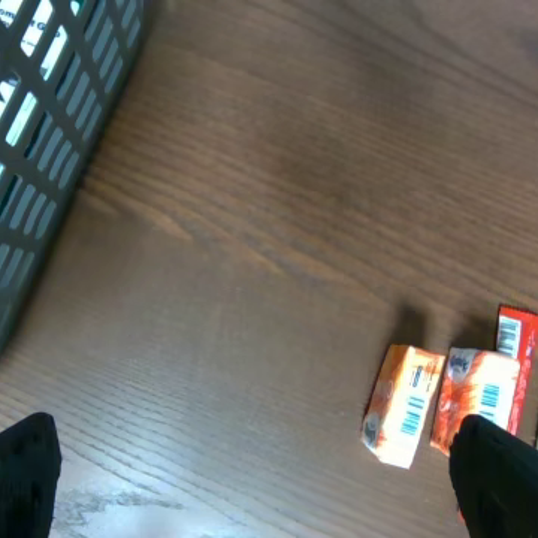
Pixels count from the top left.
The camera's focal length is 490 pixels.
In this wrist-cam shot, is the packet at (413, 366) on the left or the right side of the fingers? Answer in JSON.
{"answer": "right"}
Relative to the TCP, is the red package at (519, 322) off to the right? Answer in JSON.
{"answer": true}
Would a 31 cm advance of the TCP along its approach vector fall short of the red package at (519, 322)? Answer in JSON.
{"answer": false}
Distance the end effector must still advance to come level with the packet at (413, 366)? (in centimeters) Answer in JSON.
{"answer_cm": 17.9}
